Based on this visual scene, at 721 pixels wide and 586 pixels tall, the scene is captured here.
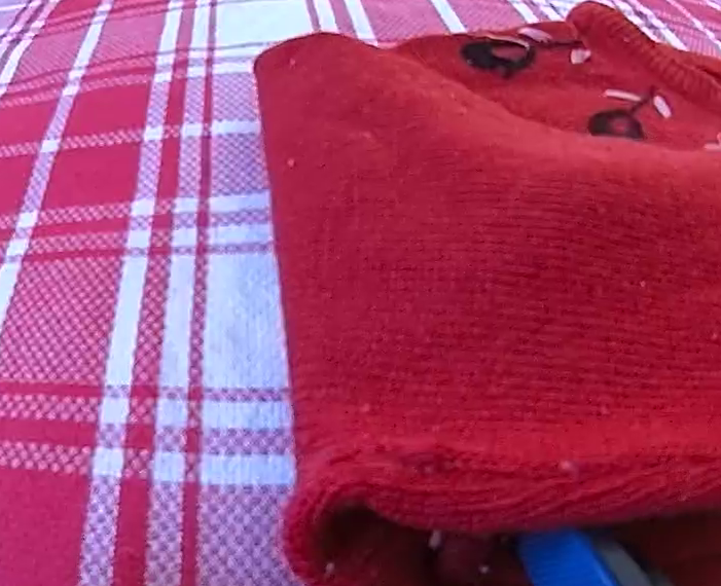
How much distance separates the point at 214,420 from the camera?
0.135 m

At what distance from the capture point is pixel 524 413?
0.107 meters

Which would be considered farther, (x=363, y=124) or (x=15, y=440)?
(x=363, y=124)

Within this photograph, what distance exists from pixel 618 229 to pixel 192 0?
25.1 cm

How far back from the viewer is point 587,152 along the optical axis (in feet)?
0.470

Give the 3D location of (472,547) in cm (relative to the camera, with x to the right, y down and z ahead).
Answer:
(2.1, 4.3, 10.1)

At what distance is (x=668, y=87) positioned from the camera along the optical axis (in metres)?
0.227

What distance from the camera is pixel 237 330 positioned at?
152 millimetres

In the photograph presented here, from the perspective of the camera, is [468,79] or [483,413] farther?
[468,79]

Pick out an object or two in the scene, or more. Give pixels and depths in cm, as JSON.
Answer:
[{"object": "small red knitted sweater", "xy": [622, 266], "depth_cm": 12.2}]

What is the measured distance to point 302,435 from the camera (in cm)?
11.0

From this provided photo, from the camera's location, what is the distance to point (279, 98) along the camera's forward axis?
177 mm

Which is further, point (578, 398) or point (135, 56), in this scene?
point (135, 56)

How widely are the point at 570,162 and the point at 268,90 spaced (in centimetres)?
9.4

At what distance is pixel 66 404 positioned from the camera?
0.447 ft

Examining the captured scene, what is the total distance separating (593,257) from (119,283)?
12.1 centimetres

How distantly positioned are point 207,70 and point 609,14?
0.180 meters

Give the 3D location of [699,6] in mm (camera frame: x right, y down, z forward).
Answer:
(223, -176, 326)
